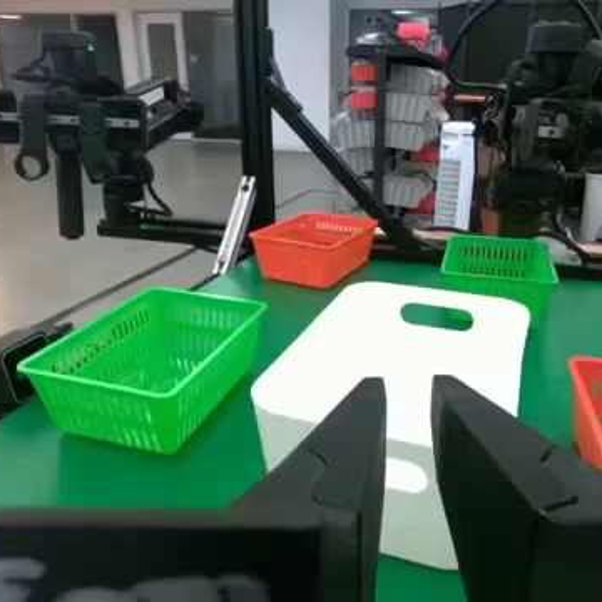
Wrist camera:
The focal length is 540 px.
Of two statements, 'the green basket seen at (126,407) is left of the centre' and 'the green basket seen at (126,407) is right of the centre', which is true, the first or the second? the first
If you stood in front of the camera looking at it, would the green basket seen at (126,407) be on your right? yes
